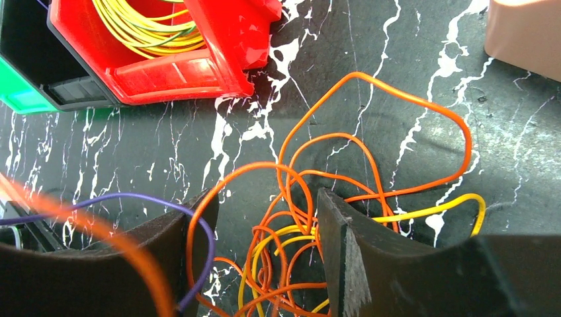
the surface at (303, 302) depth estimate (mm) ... 156
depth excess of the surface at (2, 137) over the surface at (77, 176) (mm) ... 170
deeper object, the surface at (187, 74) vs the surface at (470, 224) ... surface at (187, 74)
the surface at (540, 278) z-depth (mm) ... 31
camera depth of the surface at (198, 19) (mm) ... 127
